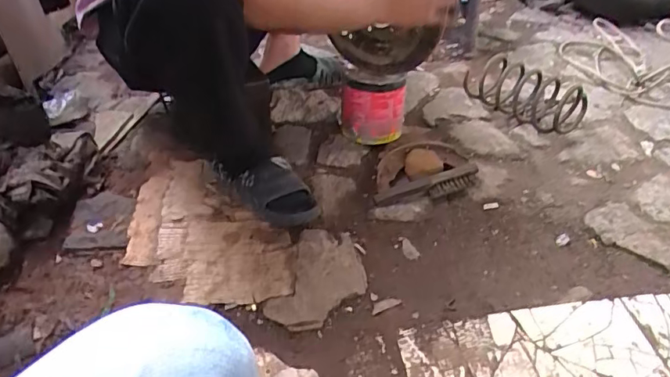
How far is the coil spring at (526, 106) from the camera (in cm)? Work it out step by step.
Edge pixels: (466, 71), (583, 119)
Physical span: about 33.0 cm
Apparent span = sqrt((583 - 466)^2 + (119 - 71)^2) = 126 px
Focal length: about 500 px
Depth = focal length * physical span / apparent span = 500 * 33.0 / 126 = 131.0 cm
